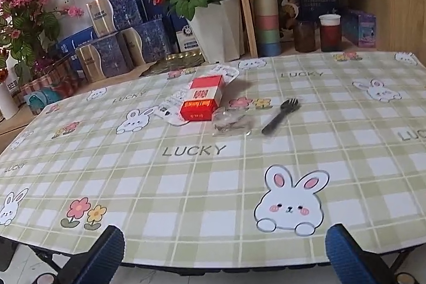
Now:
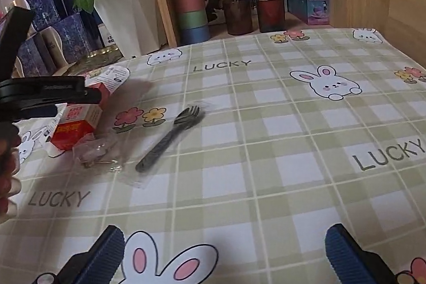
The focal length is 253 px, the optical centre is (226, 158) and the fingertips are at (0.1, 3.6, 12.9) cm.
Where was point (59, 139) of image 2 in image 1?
[189, 111]
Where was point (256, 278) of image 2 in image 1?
[352, 187]
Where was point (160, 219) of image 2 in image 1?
[287, 159]
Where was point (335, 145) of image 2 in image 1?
[386, 127]
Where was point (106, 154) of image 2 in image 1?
[238, 122]
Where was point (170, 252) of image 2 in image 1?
[299, 175]
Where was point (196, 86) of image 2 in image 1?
[287, 87]
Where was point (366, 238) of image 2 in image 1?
[408, 172]
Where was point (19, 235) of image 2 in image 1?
[158, 175]
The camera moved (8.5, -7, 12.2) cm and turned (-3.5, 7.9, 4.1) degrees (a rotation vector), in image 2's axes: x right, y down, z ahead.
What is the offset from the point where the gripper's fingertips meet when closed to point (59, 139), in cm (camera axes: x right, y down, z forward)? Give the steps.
Same point in image 1: (189, 111)
Lens distortion: too large to triangulate
Depth ~ 26.1 cm
Right of the camera ~ -20.5 cm
Down from the camera ~ -2.4 cm
Offset = (right, down, depth) - fingertips = (-20.5, -2.4, 26.1) - (0.1, 3.6, 12.9) = (-20.6, -6.0, 13.2) cm
Is that point where the fingertips would close? no
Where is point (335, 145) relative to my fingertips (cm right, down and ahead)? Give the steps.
Same point in image 1: (386, 127)
Lens distortion: too large to triangulate
Depth ~ 22.3 cm
Right of the camera ~ 10.4 cm
Down from the camera ~ -1.2 cm
Offset = (right, down, depth) - fingertips = (10.4, -1.2, 22.3) - (0.1, 3.6, 12.9) = (10.3, -4.8, 9.4) cm
Is that point where the fingertips would close? no
